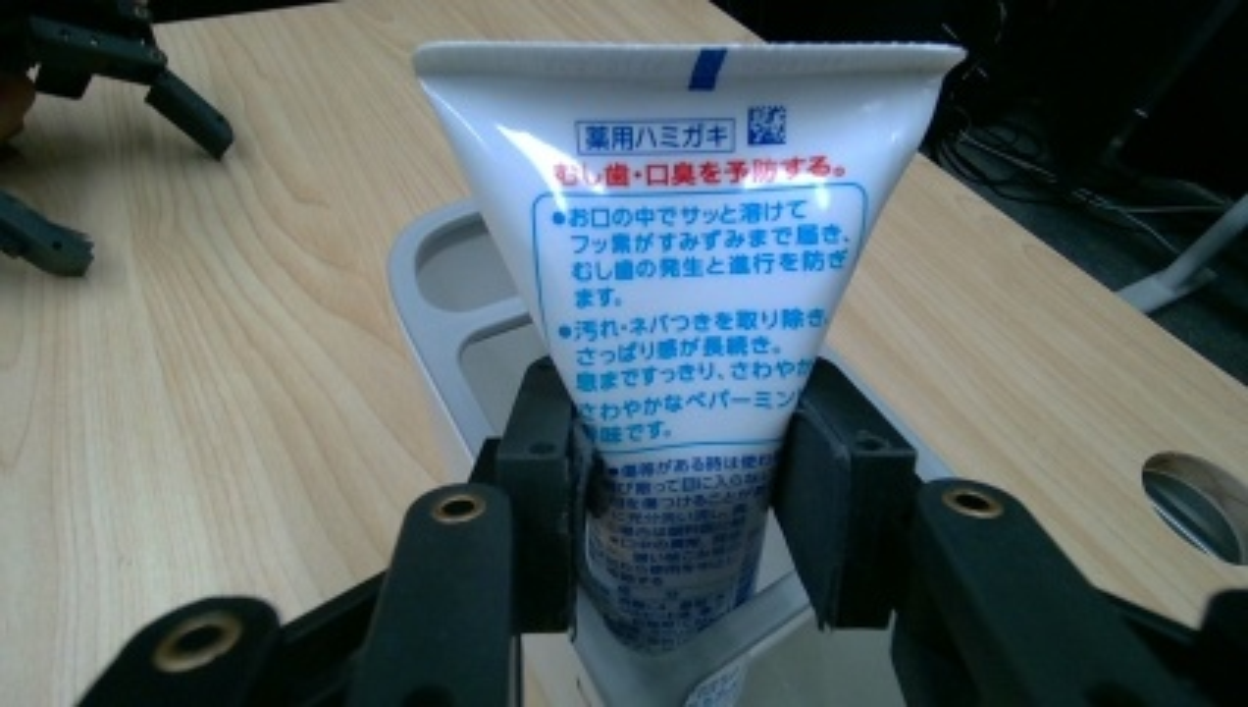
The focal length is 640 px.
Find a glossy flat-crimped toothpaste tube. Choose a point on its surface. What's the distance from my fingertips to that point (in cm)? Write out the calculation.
Where the fingertips would meet: at (673, 390), depth: about 11.2 cm
Glossy flat-crimped toothpaste tube: at (684, 234), depth: about 7.6 cm
Ahead = object depth - fingertip depth = 7.6 - 11.2 = -3.6 cm
Right of the fingertips: about -0.2 cm
Down from the fingertips: about -2.1 cm
Total distance = sqrt(ahead^2 + right^2 + down^2) = sqrt((-3.6)^2 + (-0.2)^2 + (-2.1)^2) = 4.2 cm
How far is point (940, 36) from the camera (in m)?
1.475
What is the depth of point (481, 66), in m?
0.070
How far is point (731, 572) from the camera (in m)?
0.092
